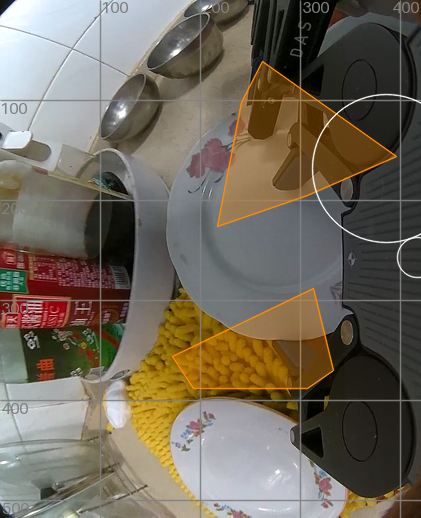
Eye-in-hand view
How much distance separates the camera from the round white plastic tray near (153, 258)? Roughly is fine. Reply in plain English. The round white plastic tray near (153, 258) has a depth from the camera of 8 inches.
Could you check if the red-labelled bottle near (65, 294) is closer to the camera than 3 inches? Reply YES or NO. NO.
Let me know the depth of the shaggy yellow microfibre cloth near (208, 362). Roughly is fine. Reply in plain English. The depth at the shaggy yellow microfibre cloth near (208, 362) is 7 inches.
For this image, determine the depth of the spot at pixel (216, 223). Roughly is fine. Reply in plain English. Relative to the camera, the spot at pixel (216, 223) sits at a depth of 7 inches.
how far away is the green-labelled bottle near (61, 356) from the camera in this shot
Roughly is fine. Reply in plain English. The distance from the camera to the green-labelled bottle near (61, 356) is 7 inches.
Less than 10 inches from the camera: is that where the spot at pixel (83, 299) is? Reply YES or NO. YES.
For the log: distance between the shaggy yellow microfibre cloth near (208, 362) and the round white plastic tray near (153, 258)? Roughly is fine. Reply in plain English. The direct distance between the shaggy yellow microfibre cloth near (208, 362) and the round white plastic tray near (153, 258) works out to 4 inches.
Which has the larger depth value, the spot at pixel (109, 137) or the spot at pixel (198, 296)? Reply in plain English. Between the spot at pixel (109, 137) and the spot at pixel (198, 296), the object deeper in the scene is the spot at pixel (109, 137).
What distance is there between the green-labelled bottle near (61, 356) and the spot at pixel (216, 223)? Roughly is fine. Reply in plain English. As the crow flies, the green-labelled bottle near (61, 356) to the spot at pixel (216, 223) is 8 inches.
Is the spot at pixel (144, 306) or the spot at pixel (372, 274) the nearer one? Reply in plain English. From the camera's viewpoint, the closer of the spot at pixel (144, 306) and the spot at pixel (372, 274) is the spot at pixel (372, 274).
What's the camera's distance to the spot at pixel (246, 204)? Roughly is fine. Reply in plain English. The camera is separated from the spot at pixel (246, 204) by 6 inches.
